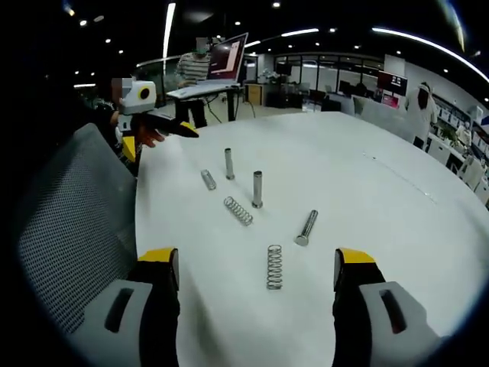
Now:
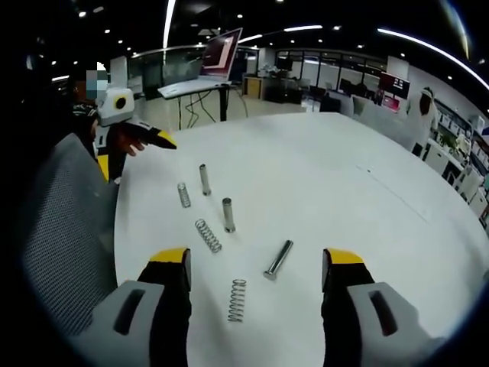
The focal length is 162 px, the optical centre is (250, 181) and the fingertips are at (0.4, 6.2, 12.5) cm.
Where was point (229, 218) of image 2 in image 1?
[258, 192]
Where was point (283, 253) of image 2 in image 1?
[311, 220]
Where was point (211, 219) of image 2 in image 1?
[238, 197]
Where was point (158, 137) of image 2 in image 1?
[180, 126]
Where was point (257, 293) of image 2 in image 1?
[292, 259]
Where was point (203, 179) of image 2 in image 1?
[228, 163]
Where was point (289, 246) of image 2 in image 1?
[315, 214]
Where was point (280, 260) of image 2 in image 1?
[310, 225]
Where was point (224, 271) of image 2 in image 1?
[257, 240]
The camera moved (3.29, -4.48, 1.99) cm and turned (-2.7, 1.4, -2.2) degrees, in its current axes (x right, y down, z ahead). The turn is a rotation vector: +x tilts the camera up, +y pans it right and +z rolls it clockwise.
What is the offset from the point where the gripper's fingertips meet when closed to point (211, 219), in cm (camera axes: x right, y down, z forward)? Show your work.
Same point in image 1: (238, 197)
Lens distortion: small
Corrected for the turn = (238, 197) rotated by (2.7, -1.4, 2.2) degrees = (234, 189)
Shift in y = 189 − 219 = -30 px
Pixels from centre = 189 − 181 = 8 px
Depth = (focal length × move down − pixels from centre × move ahead) ÷ shift = (162 × (-4.48) − 8 × 1.99) ÷ (-30) = (-725.76 − 15.92) ÷ (-30) = -741.68 ÷ (-30) = 24.7 cm
Right of the camera ≈ -6.2 cm
Down from the camera ≈ 6.0 cm
From the fingertips = (right, down, depth) − fingertips = (-6.2, 6.0, 24.7) − (0.4, 6.2, 12.5) = (-6.6, -0.2, 12.2) cm
Between the fingers? no
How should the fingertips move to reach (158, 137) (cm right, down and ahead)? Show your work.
Same point in image 1: (180, 126)
Lens distortion: noticeable, but triangulation still works here
Corrected for the turn = (180, 126) rotated by (2.7, -1.4, 2.2) degrees = (176, 114)
Shift in y = 114 − 137 = -23 px
Pixels from centre = 114 − 181 = -67 px
Depth = (focal length × move down − pixels from centre × move ahead) ÷ shift = (162 × (-4.48) − (-67) × 1.99) ÷ (-23) = (-725.76 − (-133.33)) ÷ (-23) = -592.43 ÷ (-23) = 25.8 cm
Right of the camera ≈ -17.1 cm
Down from the camera ≈ -8.1 cm
From the fingertips = (right, down, depth) − fingertips = (-17.1, -8.1, 25.8) − (0.4, 6.2, 12.5) = (-17.5, -14.3, 13.3) cm
Between the fingers? no
